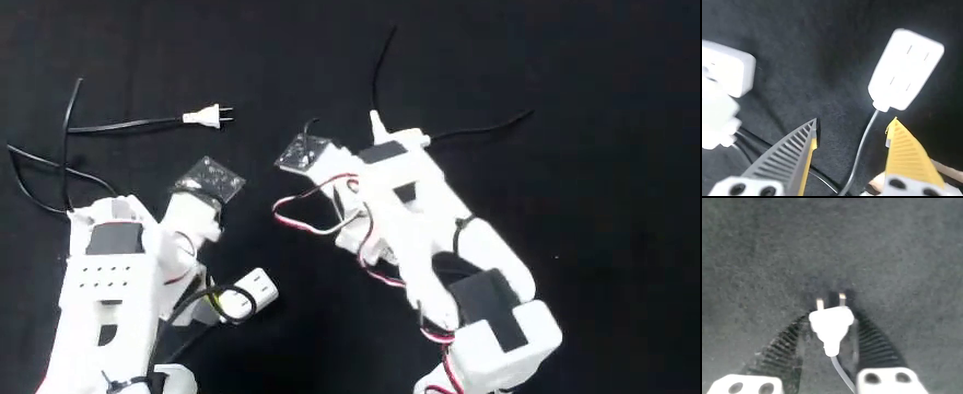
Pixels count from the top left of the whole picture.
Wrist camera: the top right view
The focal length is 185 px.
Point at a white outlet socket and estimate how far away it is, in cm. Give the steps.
Pixel: (906, 75)
Edges: (884, 112), (921, 35)
Size in pixels = √((921 − 884)² + (112 − 35)²) = 85 px
True size ≈ 5.5 cm
Distance from the camera = focal length × true size / size in pixels = 185 × 5.5 / 85 = 12.0 cm
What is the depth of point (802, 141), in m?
0.103
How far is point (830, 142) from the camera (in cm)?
16.6
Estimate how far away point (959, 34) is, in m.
0.128
